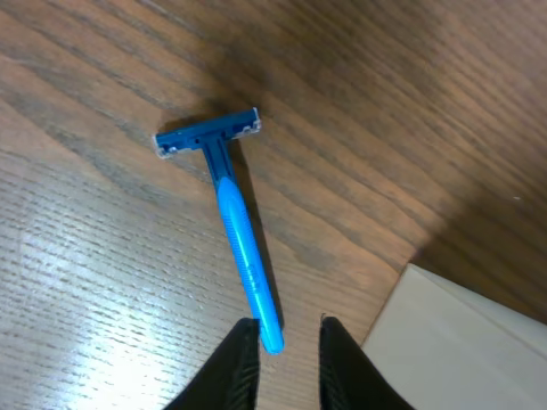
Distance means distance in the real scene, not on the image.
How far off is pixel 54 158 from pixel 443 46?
0.584 ft

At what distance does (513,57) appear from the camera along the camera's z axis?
181mm

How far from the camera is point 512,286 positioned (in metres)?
0.215

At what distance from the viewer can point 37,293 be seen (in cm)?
15.7

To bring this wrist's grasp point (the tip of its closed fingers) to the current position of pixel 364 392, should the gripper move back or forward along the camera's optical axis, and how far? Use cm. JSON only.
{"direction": "back", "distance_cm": 3.7}

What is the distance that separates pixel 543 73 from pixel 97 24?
0.694ft

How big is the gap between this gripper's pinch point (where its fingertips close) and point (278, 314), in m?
0.092

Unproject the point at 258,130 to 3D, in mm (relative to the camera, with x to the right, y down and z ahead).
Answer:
(-7, -32, 161)

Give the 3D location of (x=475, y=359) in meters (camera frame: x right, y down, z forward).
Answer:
(0.078, 0.059, 0.140)

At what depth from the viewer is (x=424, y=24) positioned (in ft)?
0.549

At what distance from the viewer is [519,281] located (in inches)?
8.50

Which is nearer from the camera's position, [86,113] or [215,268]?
[86,113]

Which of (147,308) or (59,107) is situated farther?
(147,308)

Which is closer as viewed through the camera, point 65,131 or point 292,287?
point 65,131

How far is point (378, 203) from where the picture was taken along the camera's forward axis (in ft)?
0.601

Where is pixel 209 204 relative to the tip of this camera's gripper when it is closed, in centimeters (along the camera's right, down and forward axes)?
(-2.9, -3.4, 7.0)

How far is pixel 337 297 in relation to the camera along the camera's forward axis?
0.190 meters

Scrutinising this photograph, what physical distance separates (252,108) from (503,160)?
0.138 meters

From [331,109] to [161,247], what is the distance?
0.098m

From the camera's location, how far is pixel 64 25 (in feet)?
0.451

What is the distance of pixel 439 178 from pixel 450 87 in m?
0.045

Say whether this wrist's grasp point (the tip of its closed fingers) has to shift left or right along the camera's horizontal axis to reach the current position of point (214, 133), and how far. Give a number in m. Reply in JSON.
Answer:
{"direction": "left", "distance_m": 0.025}

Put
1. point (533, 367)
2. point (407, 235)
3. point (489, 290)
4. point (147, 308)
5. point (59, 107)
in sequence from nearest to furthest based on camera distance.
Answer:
point (533, 367), point (59, 107), point (147, 308), point (407, 235), point (489, 290)

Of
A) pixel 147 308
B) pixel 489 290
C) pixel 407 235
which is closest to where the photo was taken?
pixel 147 308

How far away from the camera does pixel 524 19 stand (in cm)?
17.8

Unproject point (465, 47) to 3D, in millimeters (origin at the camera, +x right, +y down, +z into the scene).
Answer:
(92, -76, 174)

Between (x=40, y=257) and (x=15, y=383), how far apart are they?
60 millimetres
